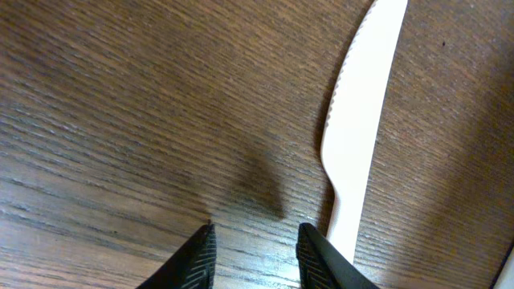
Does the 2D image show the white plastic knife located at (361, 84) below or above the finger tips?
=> above
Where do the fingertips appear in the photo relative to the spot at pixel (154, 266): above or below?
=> above
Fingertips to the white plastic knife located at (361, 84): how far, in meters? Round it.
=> 0.07
